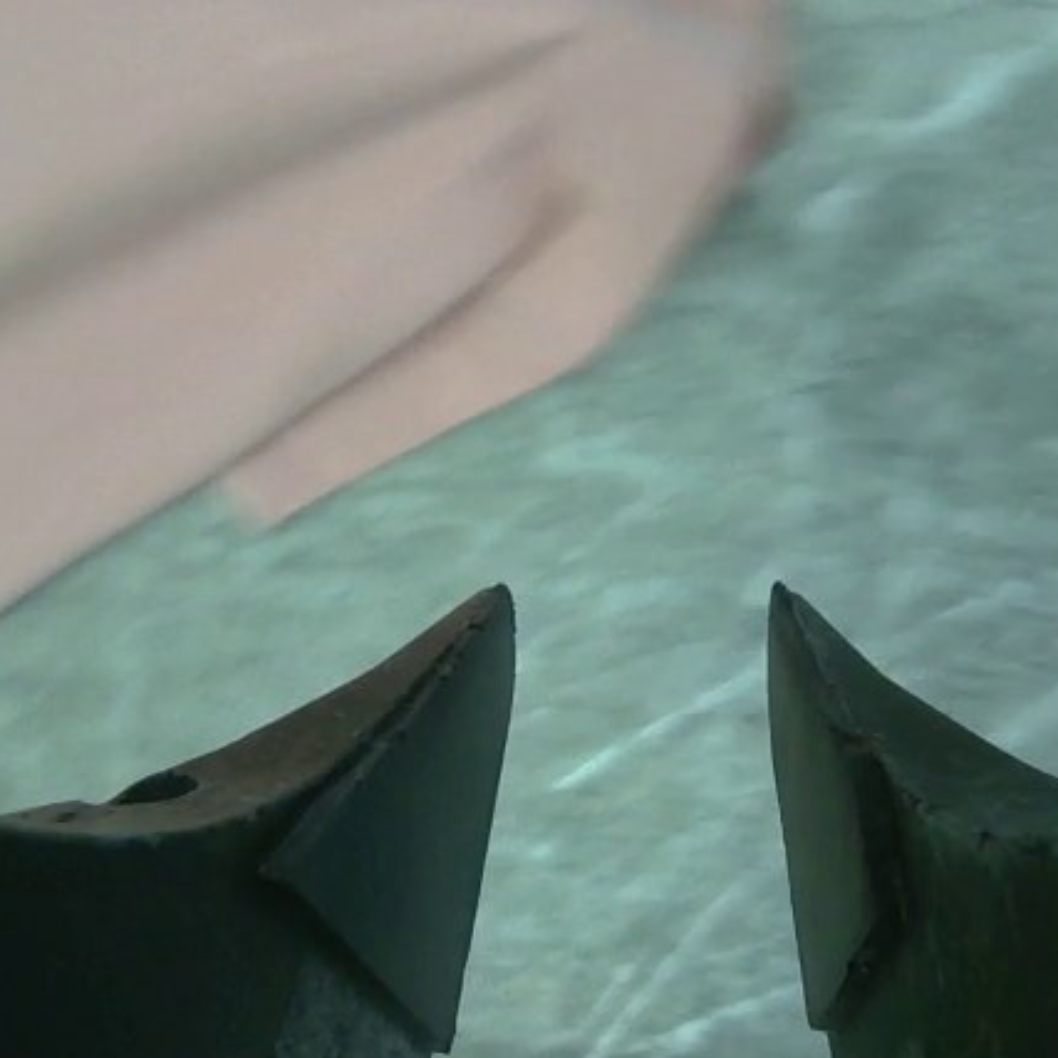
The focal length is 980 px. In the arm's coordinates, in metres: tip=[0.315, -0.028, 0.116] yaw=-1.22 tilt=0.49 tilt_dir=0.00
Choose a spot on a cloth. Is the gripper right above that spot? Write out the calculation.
Cloth: pixel (246, 192)
Spot straight below the gripper: (579, 395)
Offset right in the image ≈ -0.071 m
Offset up in the image ≈ 0.051 m
Image right, in the arm's axes = (cos(yaw), sin(yaw)) = (cos(-1.22), sin(-1.22)) = (0.344, -0.939)
Image up, in the arm's axes = (-sin(yaw), cos(yaw)) = (0.939, 0.344)
Move = offset right · image right + offset up · image up = -0.071 · (0.344, -0.939) + 0.051 · (0.939, 0.344) = (0.023, 0.084) m
New position = tip + move = (0.315, -0.028) + (0.023, 0.084) = (0.338, 0.056) m
Distance to move = √(0.023² + 0.084²) = 0.087 m
Lined up (within 0.02 m)? 0.087 ≥ 0.02, so no
